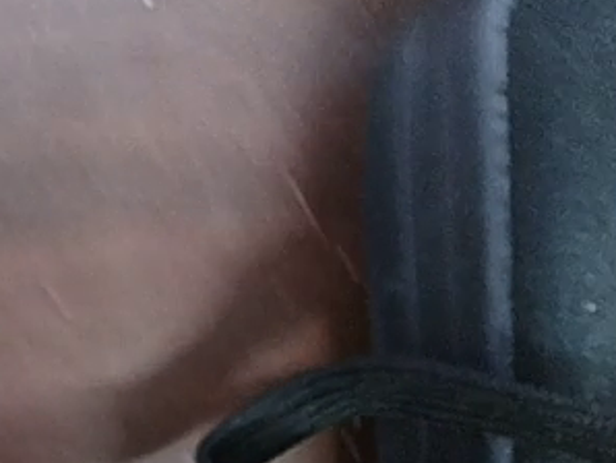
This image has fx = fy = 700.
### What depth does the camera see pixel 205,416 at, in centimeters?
About 10.3cm

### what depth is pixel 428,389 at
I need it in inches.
About 3.5in

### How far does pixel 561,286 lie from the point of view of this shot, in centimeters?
About 9.8cm

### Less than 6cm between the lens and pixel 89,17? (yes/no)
No

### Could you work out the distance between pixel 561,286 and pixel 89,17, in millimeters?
About 85mm

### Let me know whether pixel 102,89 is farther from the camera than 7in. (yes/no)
No

